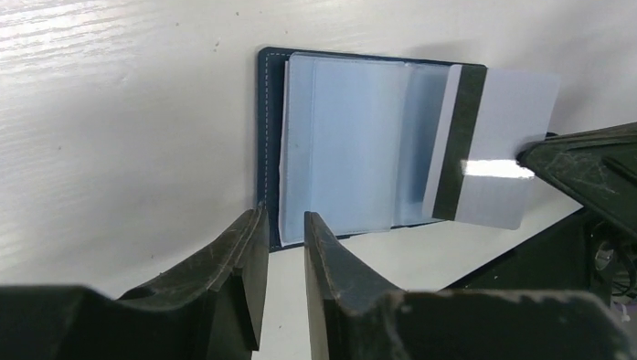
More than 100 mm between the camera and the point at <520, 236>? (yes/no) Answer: yes
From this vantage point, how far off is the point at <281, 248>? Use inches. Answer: Looking through the camera, the point at <281, 248> is about 8.4 in away.
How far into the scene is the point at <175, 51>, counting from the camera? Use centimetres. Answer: Looking through the camera, the point at <175, 51> is about 16.9 cm away.
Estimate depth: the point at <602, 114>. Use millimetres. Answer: The distance from the camera to the point at <602, 114> is 349 mm.
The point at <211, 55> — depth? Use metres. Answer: The point at <211, 55> lies at roughly 0.177 m from the camera.
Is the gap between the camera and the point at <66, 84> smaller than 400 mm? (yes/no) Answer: yes
